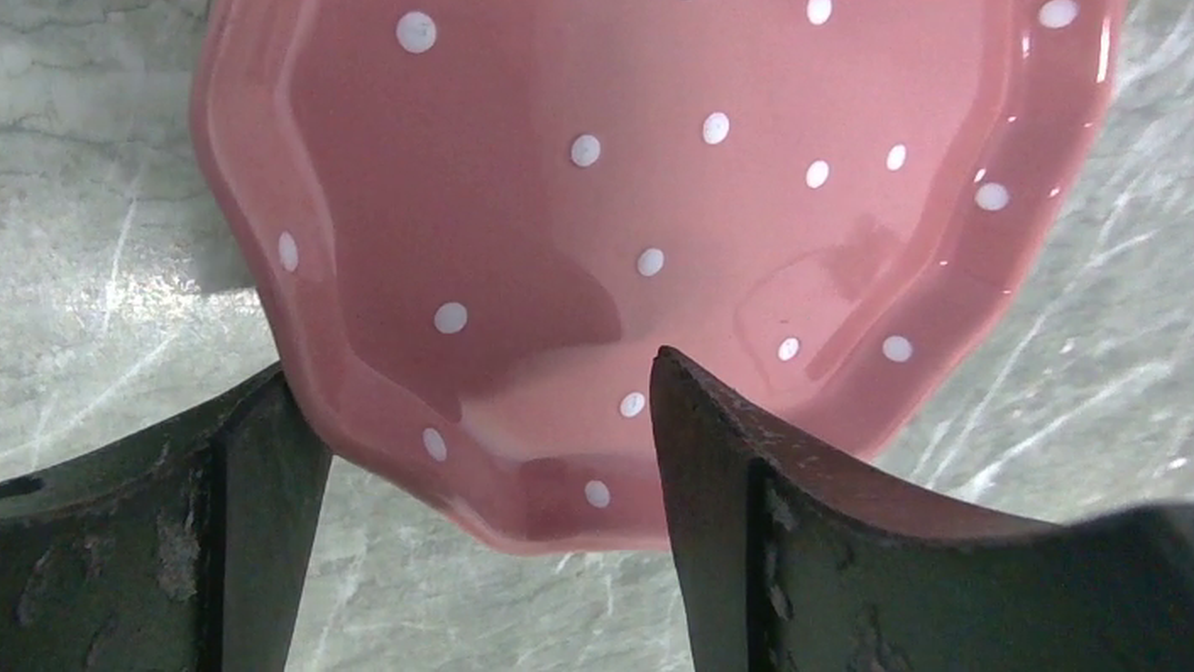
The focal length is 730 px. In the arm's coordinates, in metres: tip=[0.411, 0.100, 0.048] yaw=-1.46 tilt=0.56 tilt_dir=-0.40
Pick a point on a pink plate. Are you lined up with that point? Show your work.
Pink plate: at (628, 109)
Where the gripper would land: (486, 340)
Gap right in the picture ≈ 0.031 m
Gap up in the picture ≈ 0.047 m
Picture right, in the arm's axes = (cos(yaw), sin(yaw)) = (cos(-1.46), sin(-1.46)) = (0.111, -0.994)
Picture up, in the arm's axes = (-sin(yaw), cos(yaw)) = (0.994, 0.111)
Move = gap right × picture right + gap up × picture up = 0.031 × (0.111, -0.994) + 0.047 × (0.994, 0.111) = (0.050, -0.026) m
New position = tip + move = (0.411, 0.100) + (0.050, -0.026) = (0.461, 0.074) m
Length of the move = √(0.050² + (-0.026)²) = 0.056 m
Lined up (within 0.02 m)? 0.056 ≥ 0.02, so no
